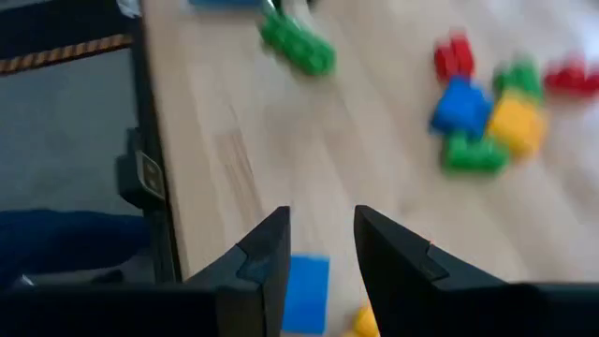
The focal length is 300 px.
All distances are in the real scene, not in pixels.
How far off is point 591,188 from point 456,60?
0.705ft

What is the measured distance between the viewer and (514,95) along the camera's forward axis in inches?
14.67

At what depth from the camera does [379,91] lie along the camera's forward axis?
0.410m

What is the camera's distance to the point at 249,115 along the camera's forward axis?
0.395 metres

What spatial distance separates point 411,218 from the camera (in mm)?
332

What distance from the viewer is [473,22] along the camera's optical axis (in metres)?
0.465

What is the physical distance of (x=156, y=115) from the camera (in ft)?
1.298

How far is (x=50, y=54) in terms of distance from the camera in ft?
5.157

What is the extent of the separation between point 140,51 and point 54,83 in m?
1.463

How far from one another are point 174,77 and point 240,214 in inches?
9.00

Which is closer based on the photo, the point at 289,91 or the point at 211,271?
the point at 211,271

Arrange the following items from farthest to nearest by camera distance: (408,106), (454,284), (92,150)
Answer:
(92,150), (408,106), (454,284)

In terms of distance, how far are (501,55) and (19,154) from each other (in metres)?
1.761

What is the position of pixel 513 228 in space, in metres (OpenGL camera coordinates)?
(0.232, -0.065, -0.326)

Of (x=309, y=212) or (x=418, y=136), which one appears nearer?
(x=309, y=212)

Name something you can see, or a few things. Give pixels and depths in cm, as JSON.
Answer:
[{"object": "blue block", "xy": [305, 290], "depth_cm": 27.2}]

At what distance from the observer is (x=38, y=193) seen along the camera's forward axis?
1.243 metres

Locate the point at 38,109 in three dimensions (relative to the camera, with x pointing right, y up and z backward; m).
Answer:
(-1.231, 0.281, -1.431)
